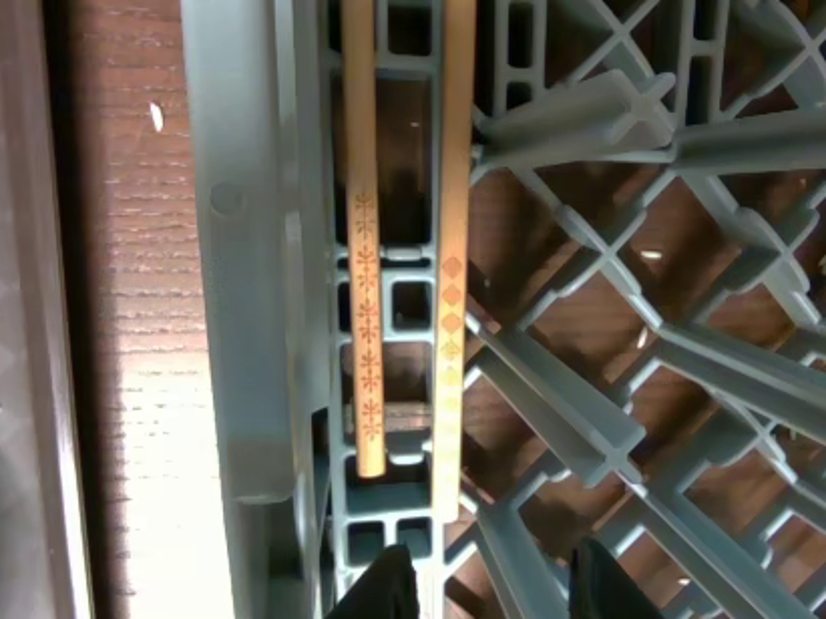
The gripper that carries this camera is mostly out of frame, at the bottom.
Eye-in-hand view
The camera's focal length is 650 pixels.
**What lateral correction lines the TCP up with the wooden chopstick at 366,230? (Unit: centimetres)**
left by 2.7

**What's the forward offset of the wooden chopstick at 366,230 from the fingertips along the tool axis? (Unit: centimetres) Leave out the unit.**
8.4

